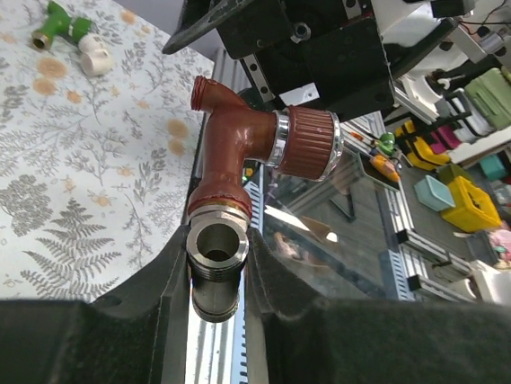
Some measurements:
To get the ribbed knob sliding toward the green faucet at pixel [58, 23], which side of it do I hit, left or right, camera view?

Right

If the image is rotated 180 degrees, which side of the green faucet at pixel [58, 23] does the ribbed knob end up on: left or right?

Left

After applying np.flipud to the image, which would appear higher, the ribbed knob or the green faucet at pixel [58, 23]?

The ribbed knob

If someone denied that the green faucet at pixel [58, 23] is nearer the camera than the ribbed knob, would they be right or wrong?

Right

Treating the picture as a map oriented with north at the top, which is further south: the green faucet at pixel [58, 23] or the ribbed knob?

The ribbed knob

Towing the green faucet at pixel [58, 23] and the ribbed knob away from the lens together, is the ribbed knob the trailing one?

Yes

